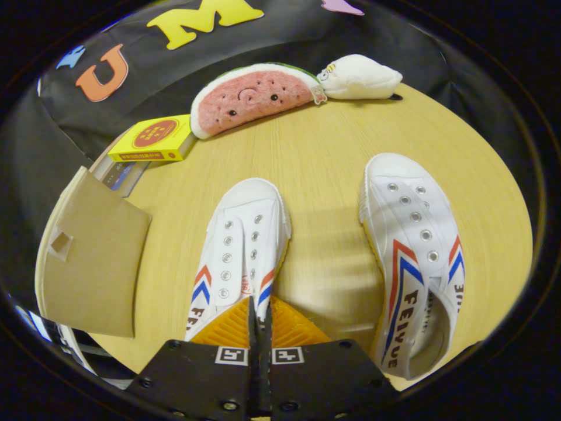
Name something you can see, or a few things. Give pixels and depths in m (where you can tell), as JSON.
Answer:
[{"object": "round wooden table", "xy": [331, 146], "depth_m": 0.266}, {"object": "watermelon-slice plush", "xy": [252, 96], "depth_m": 0.297}, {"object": "yellow carton", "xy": [153, 140], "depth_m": 0.357}, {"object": "white plush", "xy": [360, 77]}]

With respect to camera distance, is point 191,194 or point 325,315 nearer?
point 325,315

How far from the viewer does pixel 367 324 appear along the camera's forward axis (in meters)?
0.118

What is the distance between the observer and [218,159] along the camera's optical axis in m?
0.330

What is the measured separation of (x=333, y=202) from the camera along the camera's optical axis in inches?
8.04

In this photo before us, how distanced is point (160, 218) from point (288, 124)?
31.2cm

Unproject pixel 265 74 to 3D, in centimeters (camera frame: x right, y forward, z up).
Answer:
(-2.3, 27.3, 30.7)

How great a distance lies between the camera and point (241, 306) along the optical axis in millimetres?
116

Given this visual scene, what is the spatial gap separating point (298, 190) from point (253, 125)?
24.4 cm

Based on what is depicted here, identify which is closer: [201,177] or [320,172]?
[320,172]

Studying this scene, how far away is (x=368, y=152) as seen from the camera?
238 millimetres

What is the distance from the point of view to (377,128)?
0.265m

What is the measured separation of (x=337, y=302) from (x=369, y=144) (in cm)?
24.6

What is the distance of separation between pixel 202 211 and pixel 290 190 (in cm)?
13.0

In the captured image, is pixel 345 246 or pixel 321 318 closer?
pixel 321 318

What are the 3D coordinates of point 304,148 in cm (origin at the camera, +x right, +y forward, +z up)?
(3.9, 27.8, 11.0)

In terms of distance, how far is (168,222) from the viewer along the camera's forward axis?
0.267 meters

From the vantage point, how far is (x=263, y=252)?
0.473 ft
